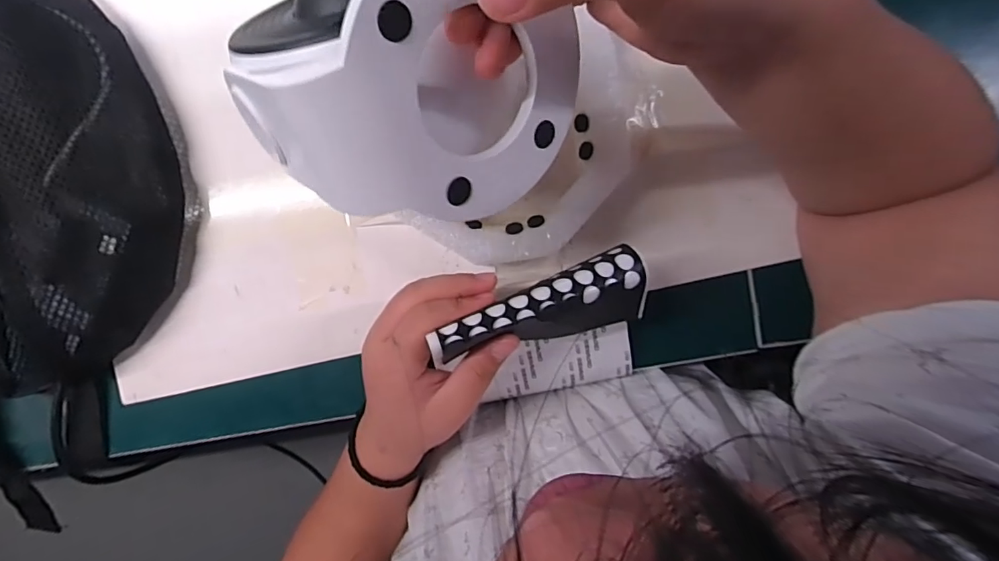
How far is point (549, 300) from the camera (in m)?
0.24
